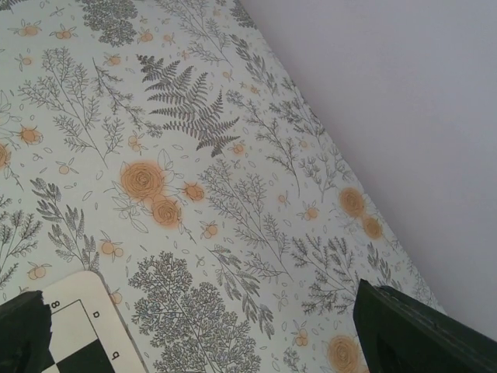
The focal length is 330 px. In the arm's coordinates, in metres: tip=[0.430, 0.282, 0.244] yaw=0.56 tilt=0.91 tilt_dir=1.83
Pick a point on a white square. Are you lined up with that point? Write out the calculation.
White square: at (74, 334)
Spot straight below the gripper: (121, 326)
Gap right in the picture ≈ -0.039 m
Gap up in the picture ≈ -0.007 m
Picture right, in the arm's axes = (cos(yaw), sin(yaw)) = (cos(0.56), sin(0.56)) = (0.847, 0.531)
Picture up, in the arm's axes = (-sin(yaw), cos(yaw)) = (-0.531, 0.847)
Move = gap right × picture right + gap up × picture up = -0.039 × (0.847, 0.531) + (-0.007) × (-0.531, 0.847) = (-0.029, -0.027) m
Target = tip + move = (0.430, 0.282) + (-0.029, -0.027) = (0.401, 0.255) m
Length of the move = √((-0.029)² + (-0.027)²) = 0.040 m
Lined up (within 0.02 m)? 0.040 ≥ 0.02, so no
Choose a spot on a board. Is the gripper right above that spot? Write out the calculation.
Board: at (92, 347)
Spot straight below the gripper: (121, 326)
Gap right in the picture ≈ -0.023 m
Gap up in the picture ≈ -0.018 m
Picture right, in the arm's axes = (cos(yaw), sin(yaw)) = (cos(0.56), sin(0.56)) = (0.847, 0.531)
Picture up, in the arm's axes = (-sin(yaw), cos(yaw)) = (-0.531, 0.847)
Move = gap right × picture right + gap up × picture up = -0.023 × (0.847, 0.531) + (-0.018) × (-0.531, 0.847) = (-0.010, -0.027) m
Target = tip + move = (0.430, 0.282) + (-0.010, -0.027) = (0.420, 0.255) m
Length of the move = √((-0.010)² + (-0.027)²) = 0.029 m
Lined up (within 0.02 m)? 0.029 ≥ 0.02, so no
